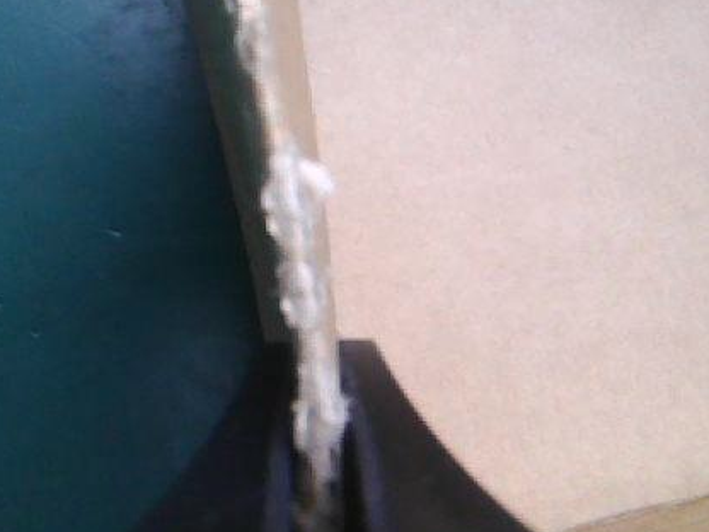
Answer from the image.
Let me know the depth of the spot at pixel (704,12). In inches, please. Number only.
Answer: 7.8
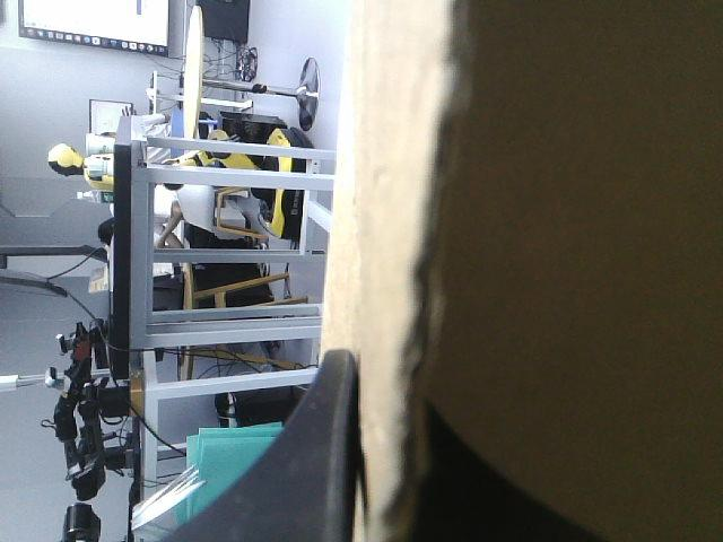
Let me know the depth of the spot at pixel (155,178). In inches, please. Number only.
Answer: 63.7
